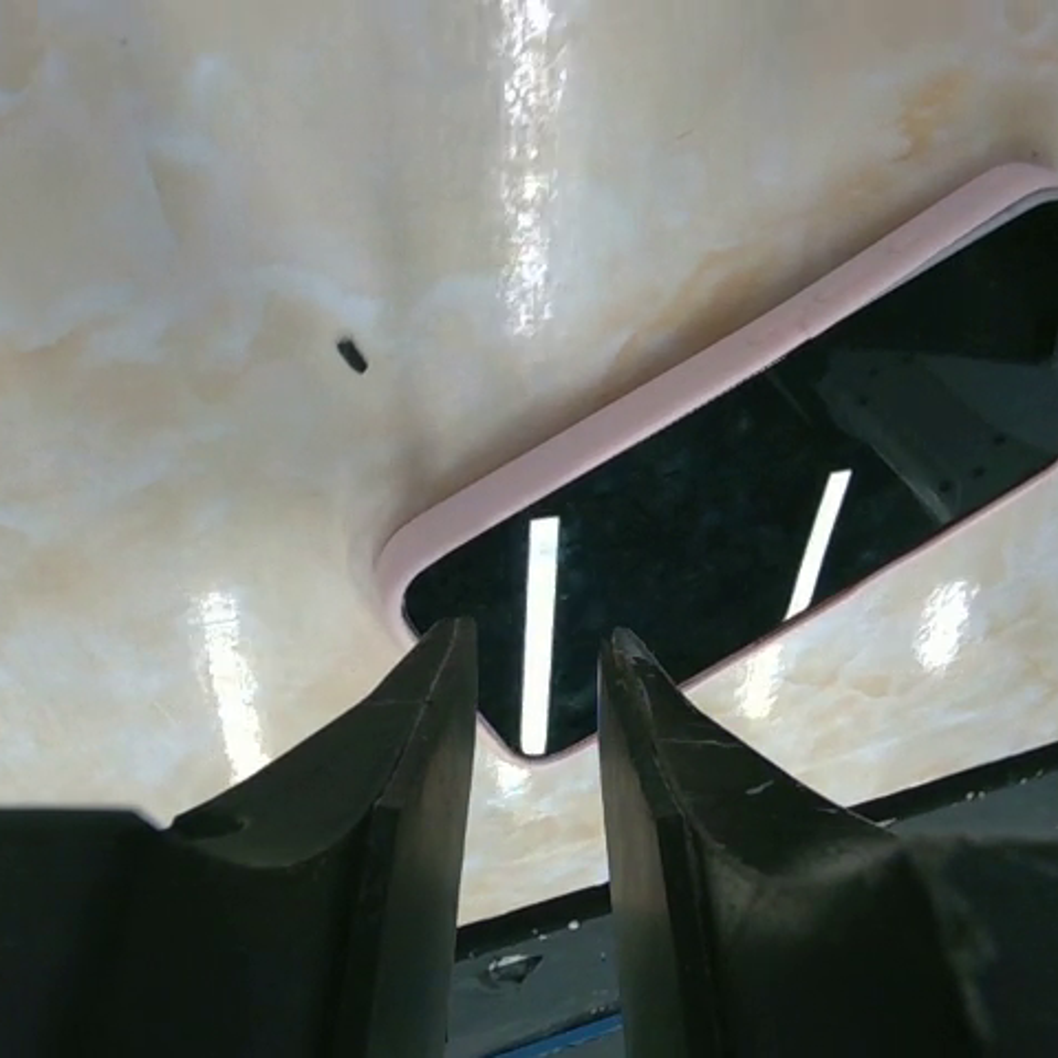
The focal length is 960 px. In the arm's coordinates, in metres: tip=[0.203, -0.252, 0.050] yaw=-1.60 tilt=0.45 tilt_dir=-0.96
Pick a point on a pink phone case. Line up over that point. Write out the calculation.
Pink phone case: at (1010, 188)
Spot straight below the gripper: (471, 551)
Offset right in the image ≈ 0.104 m
Offset up in the image ≈ 0.054 m
Image right, in the arm's axes = (cos(yaw), sin(yaw)) = (cos(-1.60), sin(-1.60)) = (-0.029, -1.000)
Image up, in the arm's axes = (-sin(yaw), cos(yaw)) = (1.000, -0.029)
Move = offset right × image right + offset up × image up = 0.104 × (-0.029, -1.000) + 0.054 × (1.000, -0.029) = (0.051, -0.106) m
New position = tip + move = (0.203, -0.252) + (0.051, -0.106) = (0.254, -0.358) m
Distance to move = √(0.051² + (-0.106)²) = 0.118 m
Lined up before moving (within 0.02 m)? 0.118 ≥ 0.02, so no
